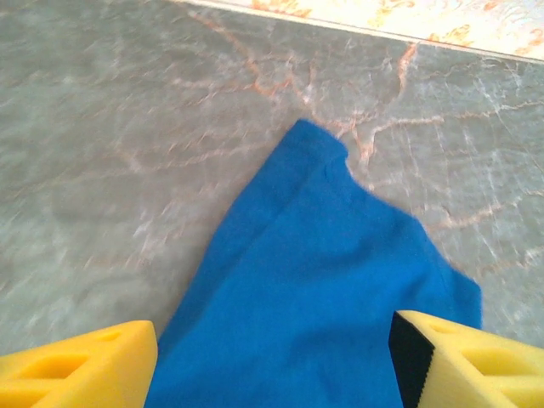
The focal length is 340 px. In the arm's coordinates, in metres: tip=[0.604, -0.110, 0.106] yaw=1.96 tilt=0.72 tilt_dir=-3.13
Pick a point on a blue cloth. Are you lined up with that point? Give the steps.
Blue cloth: at (280, 323)
Where the gripper would land if lowered straight down: (228, 307)
Offset right in the picture ≈ 0.027 m
Offset up in the picture ≈ -0.009 m
Picture right, in the arm's axes = (cos(yaw), sin(yaw)) = (cos(1.96), sin(1.96)) = (-0.379, 0.925)
Picture up, in the arm's axes = (-sin(yaw), cos(yaw)) = (-0.925, -0.379)
Move = offset right * picture right + offset up * picture up = 0.027 * (-0.379, 0.925) + (-0.009) * (-0.925, -0.379) = (-0.002, 0.028) m
Target = tip + move = (0.604, -0.110) + (-0.002, 0.028) = (0.602, -0.082) m
Length of the move = sqrt((-0.002)^2 + 0.028^2) = 0.028 m
Lined up (within 0.02 m)? 0.028 >= 0.02, so no
